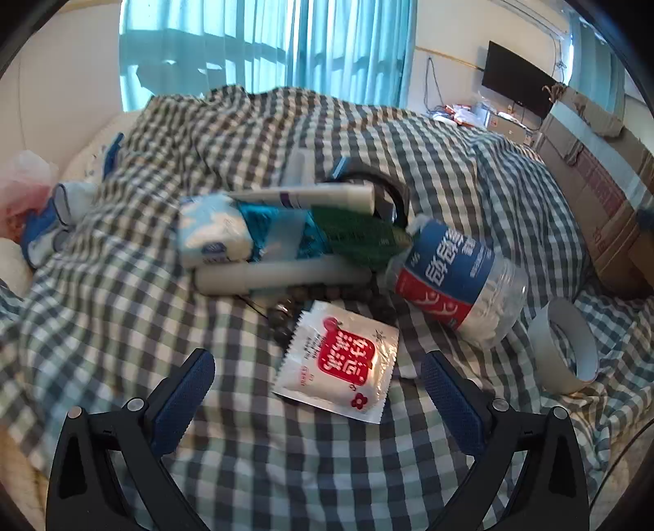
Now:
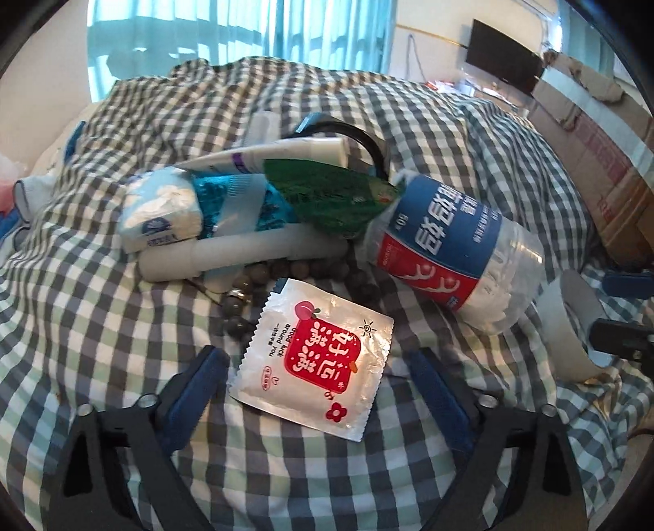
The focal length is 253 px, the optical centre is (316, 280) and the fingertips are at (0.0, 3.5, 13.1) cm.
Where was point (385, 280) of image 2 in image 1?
[401, 304]
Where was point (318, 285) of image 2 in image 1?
[345, 306]
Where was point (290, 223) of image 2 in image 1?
[325, 254]
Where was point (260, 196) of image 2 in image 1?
[299, 228]
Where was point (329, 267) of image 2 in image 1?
[356, 291]
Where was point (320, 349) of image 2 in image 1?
[344, 352]
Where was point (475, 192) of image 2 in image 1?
[480, 229]
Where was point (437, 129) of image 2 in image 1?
[450, 170]
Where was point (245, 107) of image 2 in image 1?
[281, 139]
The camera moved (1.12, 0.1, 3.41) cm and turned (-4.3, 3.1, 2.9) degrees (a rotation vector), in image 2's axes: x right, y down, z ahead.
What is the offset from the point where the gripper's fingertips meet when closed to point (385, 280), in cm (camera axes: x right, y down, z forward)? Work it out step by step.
Match in image 1: (401, 304)
Lens distortion: small
With the camera's turn undone = (401, 304) rotated by (4.3, -3.1, -2.9) degrees = (386, 281)
Disparity in x = 386 - 385 = 1 px, too small to triangulate
Estimated depth ≈ 14.1 cm
Right of the camera = (x - centre x) * depth / focal length = (385 - 316) * 14.1 / 253 = 3.8 cm
Down from the camera = (y - centre y) * depth / focal length = (280 - 280) * 14.1 / 253 = 0.0 cm
From the fingertips = (right, down, depth) - fingertips = (3.8, 0.0, 14.1) - (0.0, 3.5, 13.1) = (3.8, -3.5, 1.0) cm
If I closed now, would that point be between the fingertips? no
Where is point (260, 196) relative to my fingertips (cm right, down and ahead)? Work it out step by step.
Match in image 1: (299, 228)
Lens distortion: too large to triangulate
Estimated depth ≈ 15.8 cm
Right of the camera ≈ -3.8 cm
Down from the camera ≈ -5.5 cm
From the fingertips = (right, down, depth) - fingertips = (-3.8, -5.5, 15.8) - (0.0, 3.5, 13.1) = (-3.8, -9.0, 2.7) cm
If I closed now, would that point be between the fingertips? no
